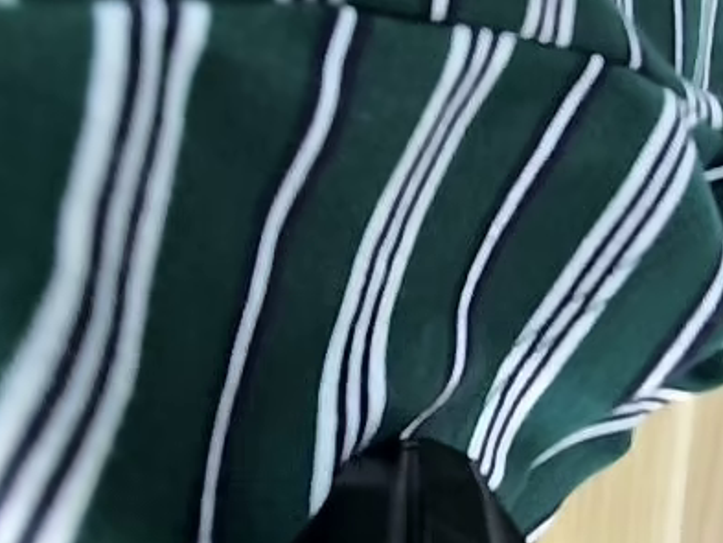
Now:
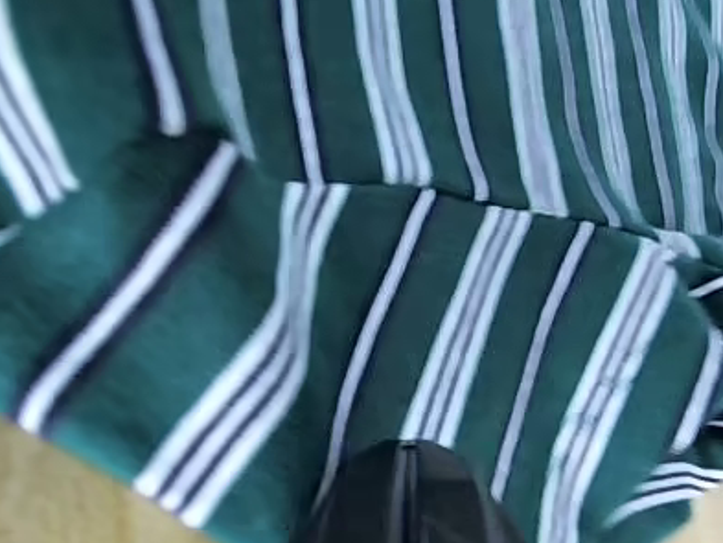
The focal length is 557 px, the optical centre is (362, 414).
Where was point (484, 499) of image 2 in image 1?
on the gripper
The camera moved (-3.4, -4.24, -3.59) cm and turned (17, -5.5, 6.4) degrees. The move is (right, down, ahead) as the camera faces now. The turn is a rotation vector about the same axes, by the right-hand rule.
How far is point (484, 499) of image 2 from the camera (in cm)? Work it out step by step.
Match in image 1: it moves with the camera, so can't triangulate
Depth by eye: about 7.7 cm
